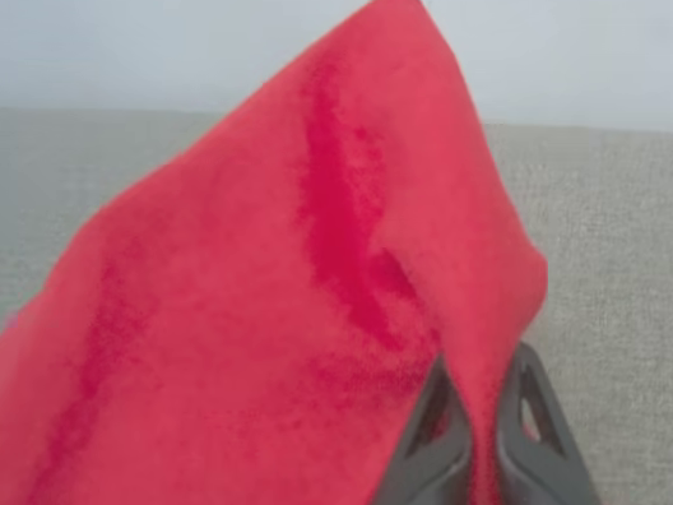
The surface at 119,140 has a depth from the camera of 432 millimetres.
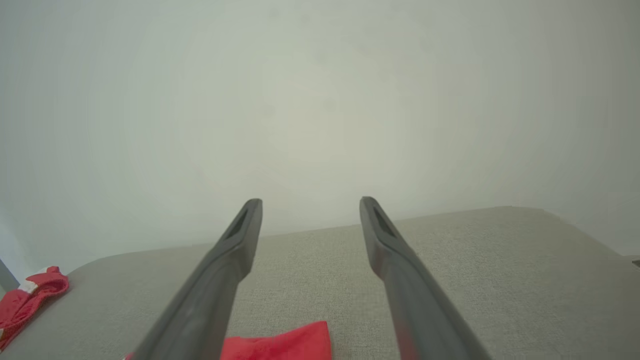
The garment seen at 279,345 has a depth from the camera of 235 millimetres.
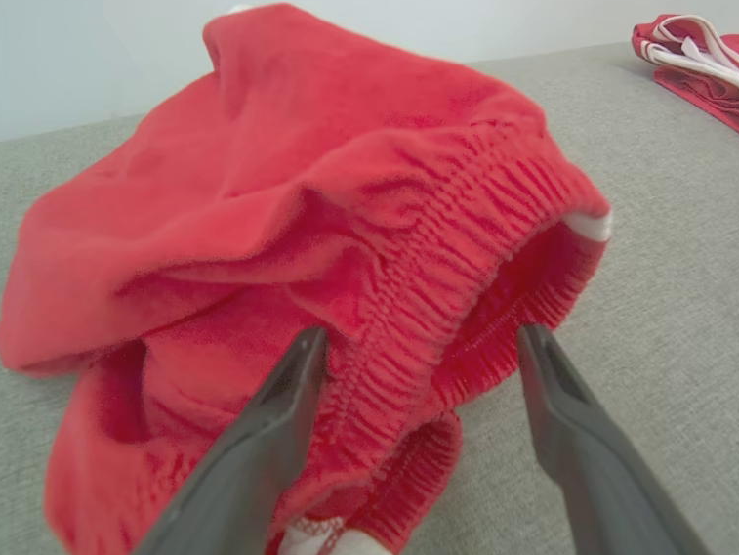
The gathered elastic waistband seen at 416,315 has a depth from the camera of 94 millimetres.
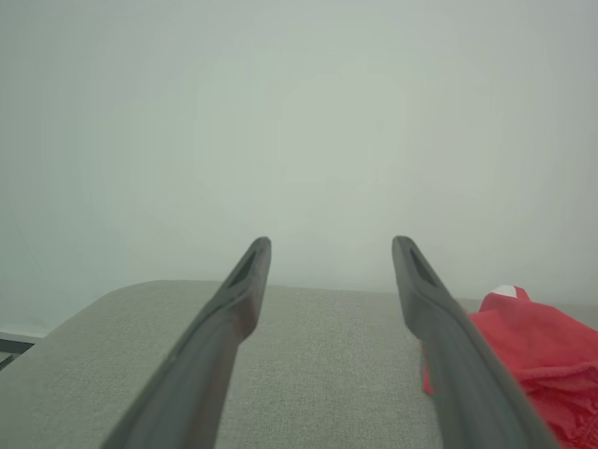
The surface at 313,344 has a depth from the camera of 342 millimetres.
